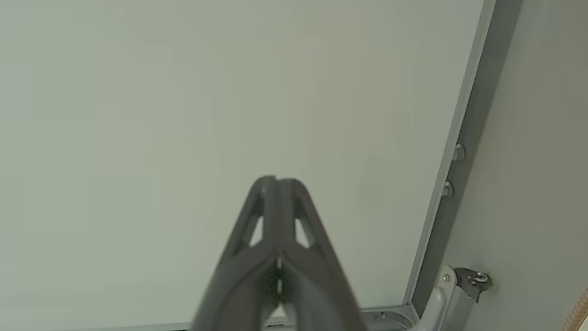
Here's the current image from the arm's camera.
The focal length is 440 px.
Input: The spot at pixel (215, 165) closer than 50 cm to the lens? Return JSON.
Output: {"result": false}
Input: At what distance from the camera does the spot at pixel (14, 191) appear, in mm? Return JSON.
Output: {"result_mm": 723}
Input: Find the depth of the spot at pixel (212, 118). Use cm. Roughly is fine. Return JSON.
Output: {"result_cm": 72}
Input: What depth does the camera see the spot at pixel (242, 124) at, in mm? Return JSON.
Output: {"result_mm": 735}
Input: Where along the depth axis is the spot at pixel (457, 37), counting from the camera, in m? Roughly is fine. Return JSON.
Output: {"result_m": 0.71}
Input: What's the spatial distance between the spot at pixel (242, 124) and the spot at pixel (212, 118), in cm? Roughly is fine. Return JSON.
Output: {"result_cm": 5}
